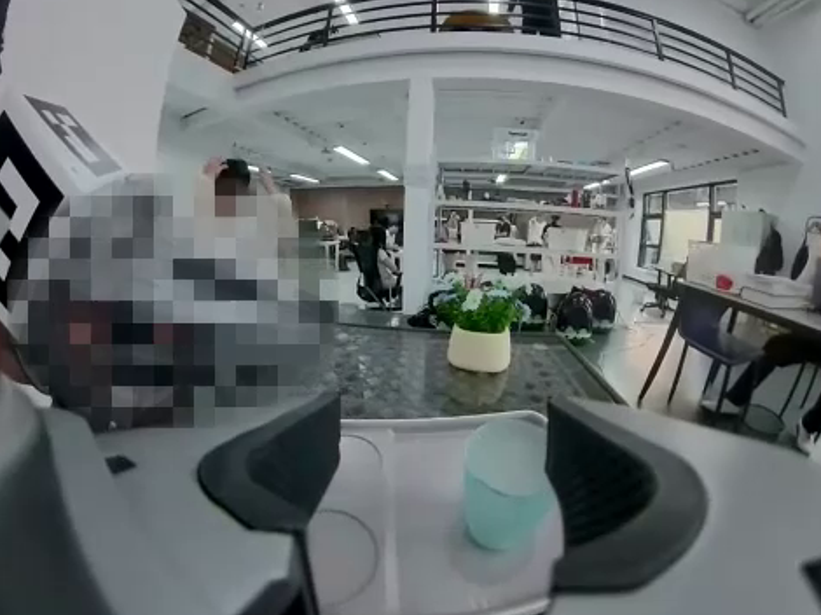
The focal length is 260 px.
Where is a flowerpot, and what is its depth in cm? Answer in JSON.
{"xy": [482, 346], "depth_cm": 47.4}
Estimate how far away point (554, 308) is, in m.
2.35
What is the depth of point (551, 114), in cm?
293.3
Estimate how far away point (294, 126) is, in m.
3.67
